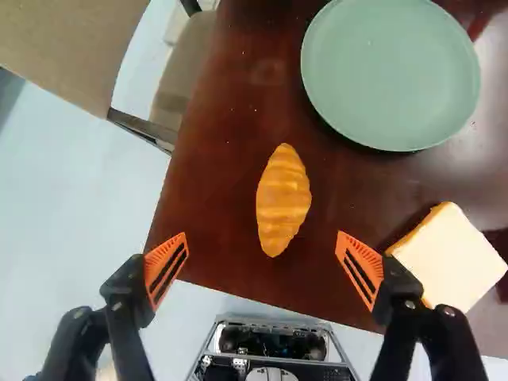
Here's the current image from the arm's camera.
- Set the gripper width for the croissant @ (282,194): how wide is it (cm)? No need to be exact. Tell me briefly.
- The breadth of the croissant @ (282,194) is about 6 cm.
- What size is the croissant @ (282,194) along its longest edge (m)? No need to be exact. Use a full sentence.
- The estimate for the length of the croissant @ (282,194) is 0.13 m.
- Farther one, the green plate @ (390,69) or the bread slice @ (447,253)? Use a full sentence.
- Of the two, the green plate @ (390,69) and the bread slice @ (447,253), the farther is the green plate.
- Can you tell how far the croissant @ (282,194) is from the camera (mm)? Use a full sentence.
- Seen from the camera, the croissant @ (282,194) lies at a depth of 212 mm.
